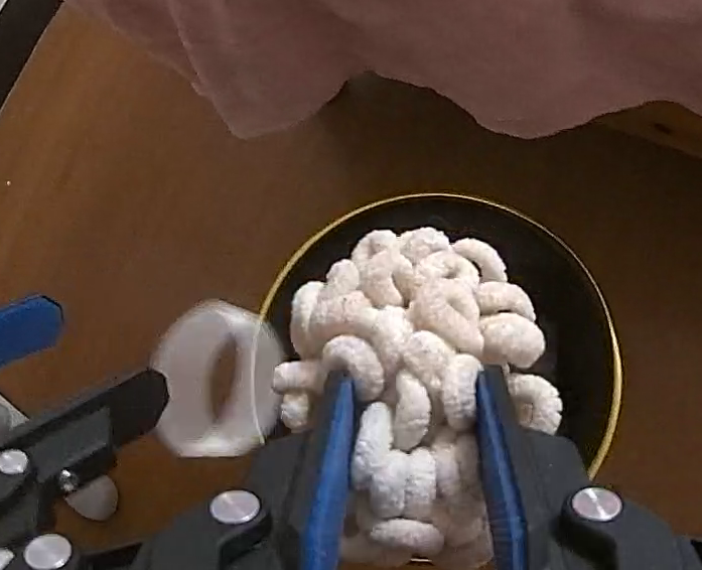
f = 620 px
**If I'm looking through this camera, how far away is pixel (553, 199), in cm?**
63.8 cm.

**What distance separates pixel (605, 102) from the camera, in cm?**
35.8 cm.

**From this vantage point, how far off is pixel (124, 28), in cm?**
42.2 cm.

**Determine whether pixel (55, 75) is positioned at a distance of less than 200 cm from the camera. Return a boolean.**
True

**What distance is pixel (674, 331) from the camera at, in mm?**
574 mm.

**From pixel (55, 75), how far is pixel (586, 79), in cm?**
90.0 cm.

